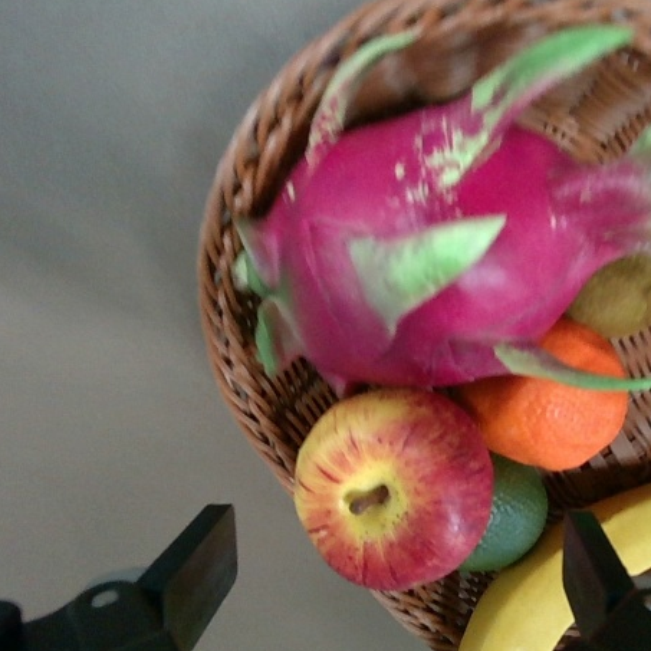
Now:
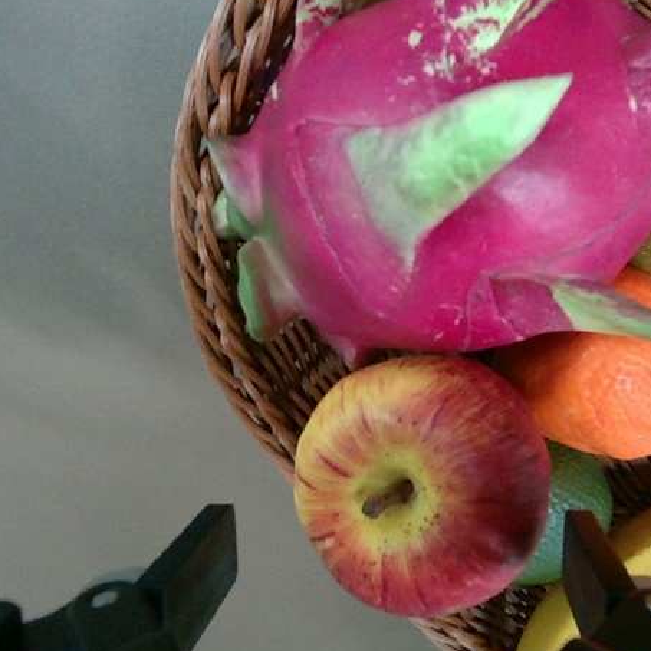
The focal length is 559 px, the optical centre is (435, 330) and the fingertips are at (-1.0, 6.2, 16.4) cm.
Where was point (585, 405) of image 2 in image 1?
[523, 429]
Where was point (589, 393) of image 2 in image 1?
[526, 419]
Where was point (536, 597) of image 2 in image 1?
[486, 584]
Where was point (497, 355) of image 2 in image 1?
[455, 389]
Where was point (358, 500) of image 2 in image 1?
[346, 501]
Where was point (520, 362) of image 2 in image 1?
[473, 393]
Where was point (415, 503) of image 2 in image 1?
[389, 504]
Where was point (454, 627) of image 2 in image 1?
[416, 607]
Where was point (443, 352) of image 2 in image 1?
[413, 387]
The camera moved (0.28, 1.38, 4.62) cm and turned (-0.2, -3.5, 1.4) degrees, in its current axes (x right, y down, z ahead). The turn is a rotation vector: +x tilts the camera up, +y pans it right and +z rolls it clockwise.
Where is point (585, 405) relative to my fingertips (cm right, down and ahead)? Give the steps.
Match in image 1: (523, 429)
Lens distortion: small
Without the rotation = (523, 429) rotated by (0.2, 3.5, -1.4) degrees = (561, 426)
Disparity in x = 561 − 585 = -24 px
Pixels from centre = 561 − 435 = 126 px
Depth = (focal length × move right − pixels from centre × move ahead) / disparity = (559 × 0.28 − 126 × 4.62) / (-24) = (156.52 − 582.12) / (-24) = -425.6 / (-24) = 17.7 cm
Right of the camera = (x − centre x) × depth / focal length = (585 − 435) × 17.7 / 559 = 4.7 cm
Down from the camera = (y − centre y) × depth / focal length = (405 − 330) × 17.7 / 559 = 2.4 cm
From the fingertips = (right, down, depth) − fingertips = (4.7, 2.4, 17.7) − (-1.0, 6.2, 16.4) = (5.7, -3.8, 1.3) cm
If I closed now, would that point be between the fingertips? no
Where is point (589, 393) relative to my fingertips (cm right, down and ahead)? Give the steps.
Match in image 1: (526, 419)
Lens distortion: small
Without the rotation = (526, 419) rotated by (0.2, 3.5, -1.4) degrees = (564, 415)
Disparity in x = 564 − 589 = -25 px
Pixels from centre = 564 − 435 = 129 px
Depth = (focal length × move right − pixels from centre × move ahead) / disparity = (559 × 0.28 − 129 × 4.62) / (-25) = (156.52 − 595.98) / (-25) = -439.46 / (-25) = 17.6 cm
Right of the camera = (x − centre x) × depth / focal length = (589 − 435) × 17.6 / 559 = 4.8 cm
Down from the camera = (y − centre y) × depth / focal length = (393 − 330) × 17.6 / 559 = 2.0 cm
From the fingertips = (right, down, depth) − fingertips = (4.8, 2.0, 17.6) − (-1.0, 6.2, 16.4) = (5.8, -4.2, 1.2) cm
If I closed now, would that point be between the fingertips? no
